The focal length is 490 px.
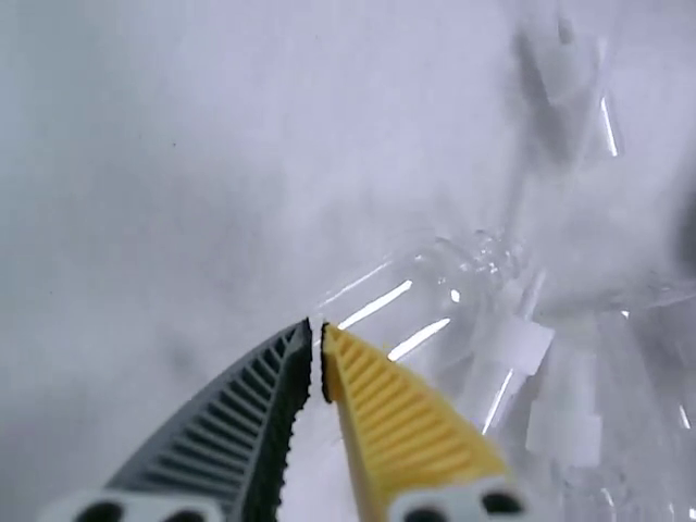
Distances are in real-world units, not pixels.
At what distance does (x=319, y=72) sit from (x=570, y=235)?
0.12 metres

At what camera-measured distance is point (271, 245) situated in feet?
0.60

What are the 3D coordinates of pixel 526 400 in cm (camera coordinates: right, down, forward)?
(6.4, 5.0, 17.7)

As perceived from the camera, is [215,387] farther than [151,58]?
No

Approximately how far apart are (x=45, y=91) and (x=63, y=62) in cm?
1.4

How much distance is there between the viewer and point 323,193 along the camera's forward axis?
0.19m

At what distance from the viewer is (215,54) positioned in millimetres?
195

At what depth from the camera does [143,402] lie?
0.567 feet

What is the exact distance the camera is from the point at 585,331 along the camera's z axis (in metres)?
0.18

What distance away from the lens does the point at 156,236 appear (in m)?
0.18

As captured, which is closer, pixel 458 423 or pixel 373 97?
pixel 458 423

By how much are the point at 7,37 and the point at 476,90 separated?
188 millimetres

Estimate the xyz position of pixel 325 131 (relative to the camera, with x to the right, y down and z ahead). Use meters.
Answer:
(-0.009, -0.052, 0.192)

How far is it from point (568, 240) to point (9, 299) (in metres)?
0.21

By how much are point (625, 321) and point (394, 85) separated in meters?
0.13

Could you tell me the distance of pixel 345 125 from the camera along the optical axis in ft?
0.63

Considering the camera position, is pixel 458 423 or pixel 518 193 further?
pixel 518 193

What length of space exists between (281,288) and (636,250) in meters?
0.14

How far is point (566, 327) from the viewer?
0.18 metres

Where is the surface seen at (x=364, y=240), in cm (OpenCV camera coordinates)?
(0.6, -0.8, 18.5)

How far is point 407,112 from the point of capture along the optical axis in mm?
194
